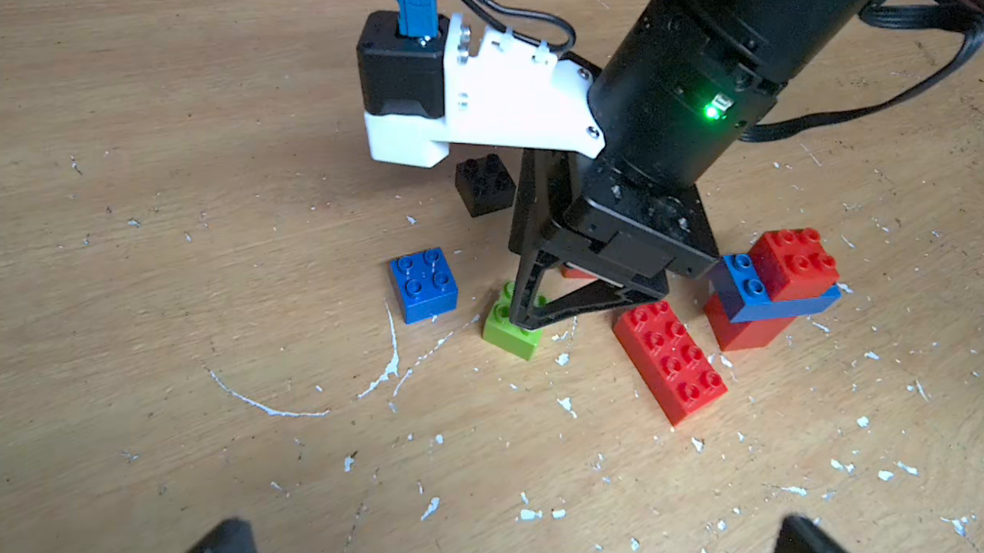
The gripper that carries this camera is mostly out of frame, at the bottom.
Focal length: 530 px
### how far away is the blue brick at [424, 276] from the camera in this shot
Give it in m. Just the number.
0.307

### Does the blue brick at [424, 276] lie on the left-hand or right-hand side of the gripper?
left

